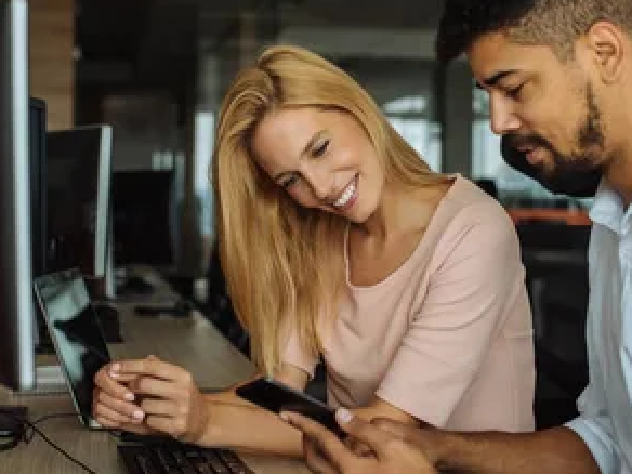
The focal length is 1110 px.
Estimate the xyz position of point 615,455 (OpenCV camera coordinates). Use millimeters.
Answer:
(421, 307, 1562)

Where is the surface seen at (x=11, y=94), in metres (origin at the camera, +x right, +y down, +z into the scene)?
(-0.27, -0.13, 0.99)

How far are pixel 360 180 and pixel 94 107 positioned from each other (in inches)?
294

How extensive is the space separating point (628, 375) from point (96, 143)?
183 cm

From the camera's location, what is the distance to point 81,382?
1617mm

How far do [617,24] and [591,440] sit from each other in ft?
1.97

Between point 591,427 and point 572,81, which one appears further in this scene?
point 591,427

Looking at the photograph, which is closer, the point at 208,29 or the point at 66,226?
the point at 66,226

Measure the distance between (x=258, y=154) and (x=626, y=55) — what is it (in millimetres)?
807

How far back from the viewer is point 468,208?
5.99 ft

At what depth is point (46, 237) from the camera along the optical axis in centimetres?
244

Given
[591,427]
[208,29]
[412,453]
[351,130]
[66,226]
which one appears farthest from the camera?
[208,29]

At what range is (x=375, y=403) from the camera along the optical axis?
167 centimetres

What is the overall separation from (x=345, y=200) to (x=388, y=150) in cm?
12

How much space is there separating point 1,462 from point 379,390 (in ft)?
1.81

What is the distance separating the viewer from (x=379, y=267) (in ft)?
6.32

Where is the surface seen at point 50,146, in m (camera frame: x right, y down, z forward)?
(-0.71, -0.24, 2.98)

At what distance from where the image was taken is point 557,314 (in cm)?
243

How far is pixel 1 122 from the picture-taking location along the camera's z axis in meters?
1.01

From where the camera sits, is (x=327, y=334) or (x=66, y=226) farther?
(x=66, y=226)

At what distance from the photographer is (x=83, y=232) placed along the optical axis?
288 cm

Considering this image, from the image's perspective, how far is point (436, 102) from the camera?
9.15 metres

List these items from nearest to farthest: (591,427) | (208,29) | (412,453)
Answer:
1. (412,453)
2. (591,427)
3. (208,29)
